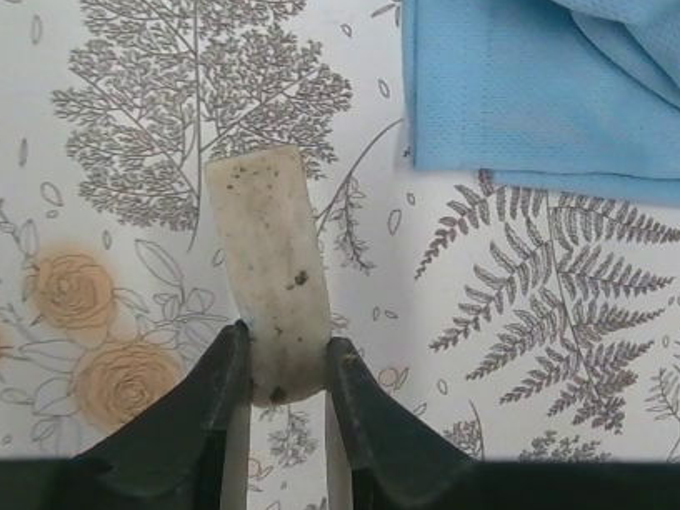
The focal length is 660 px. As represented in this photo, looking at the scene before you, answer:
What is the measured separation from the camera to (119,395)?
0.23 m

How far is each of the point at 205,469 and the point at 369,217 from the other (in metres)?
0.16

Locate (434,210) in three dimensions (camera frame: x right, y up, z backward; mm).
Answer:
(32, 15, -225)

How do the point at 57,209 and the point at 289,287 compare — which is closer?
the point at 289,287

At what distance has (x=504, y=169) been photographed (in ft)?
0.69

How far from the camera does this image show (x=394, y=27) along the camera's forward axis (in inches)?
8.06

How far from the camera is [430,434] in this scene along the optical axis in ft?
0.29

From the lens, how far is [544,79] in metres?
0.21

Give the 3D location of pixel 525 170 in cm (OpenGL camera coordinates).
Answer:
(5.8, 2.6, -21.0)

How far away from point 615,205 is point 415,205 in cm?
7.2

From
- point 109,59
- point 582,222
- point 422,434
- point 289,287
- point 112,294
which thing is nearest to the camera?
point 422,434

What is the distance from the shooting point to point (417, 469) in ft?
0.24

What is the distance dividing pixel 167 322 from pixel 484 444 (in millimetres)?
131

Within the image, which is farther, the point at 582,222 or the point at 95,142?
the point at 582,222

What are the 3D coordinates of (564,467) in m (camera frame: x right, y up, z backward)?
(0.011, -0.011, -0.034)

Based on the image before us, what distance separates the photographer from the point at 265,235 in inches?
5.38

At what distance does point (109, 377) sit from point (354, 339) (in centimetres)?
8.7

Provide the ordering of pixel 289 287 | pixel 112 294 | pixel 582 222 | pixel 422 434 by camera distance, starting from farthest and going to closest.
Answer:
pixel 582 222, pixel 112 294, pixel 289 287, pixel 422 434

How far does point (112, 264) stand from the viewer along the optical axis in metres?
0.21

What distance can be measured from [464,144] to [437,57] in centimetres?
2.8

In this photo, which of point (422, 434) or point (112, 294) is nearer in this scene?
point (422, 434)

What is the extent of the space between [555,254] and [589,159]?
0.128 ft

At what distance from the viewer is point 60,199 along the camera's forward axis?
7.97 inches
